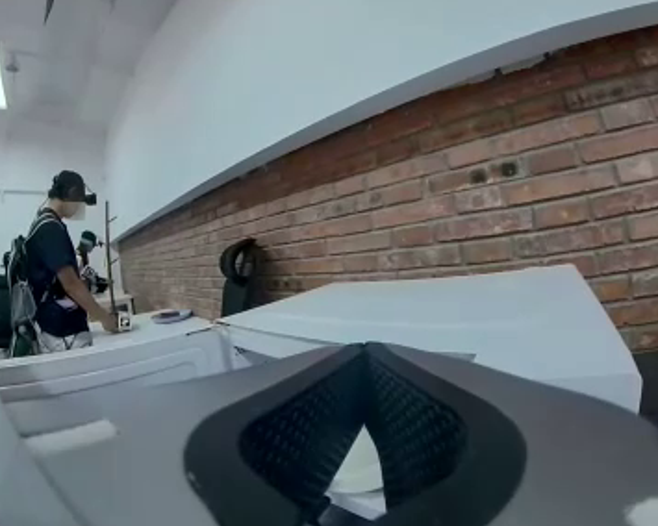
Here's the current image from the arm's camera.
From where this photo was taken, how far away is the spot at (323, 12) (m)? 0.625m
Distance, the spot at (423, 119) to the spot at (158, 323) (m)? 1.720m
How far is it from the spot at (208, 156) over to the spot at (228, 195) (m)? 0.221m
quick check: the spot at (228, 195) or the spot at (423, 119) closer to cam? the spot at (423, 119)
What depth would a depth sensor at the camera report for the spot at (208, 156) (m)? 1.129m
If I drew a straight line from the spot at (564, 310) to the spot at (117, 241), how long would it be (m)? 4.398m
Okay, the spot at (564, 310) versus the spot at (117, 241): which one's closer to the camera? the spot at (564, 310)
